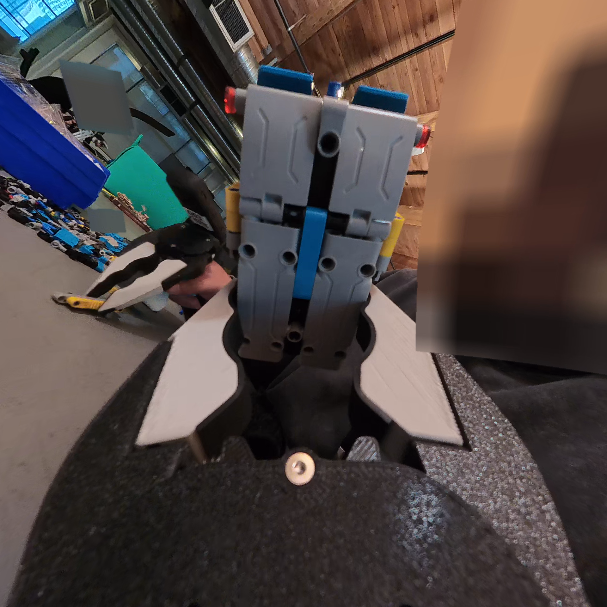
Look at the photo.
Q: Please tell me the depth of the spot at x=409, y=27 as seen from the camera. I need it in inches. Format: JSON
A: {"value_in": 88.7}
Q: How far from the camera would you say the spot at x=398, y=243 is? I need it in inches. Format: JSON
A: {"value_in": 176.6}
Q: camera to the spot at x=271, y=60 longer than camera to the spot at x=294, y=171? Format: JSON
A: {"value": true}
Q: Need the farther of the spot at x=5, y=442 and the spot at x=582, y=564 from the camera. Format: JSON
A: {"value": "spot at x=582, y=564"}
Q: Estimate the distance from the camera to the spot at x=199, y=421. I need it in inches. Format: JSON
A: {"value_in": 2.5}
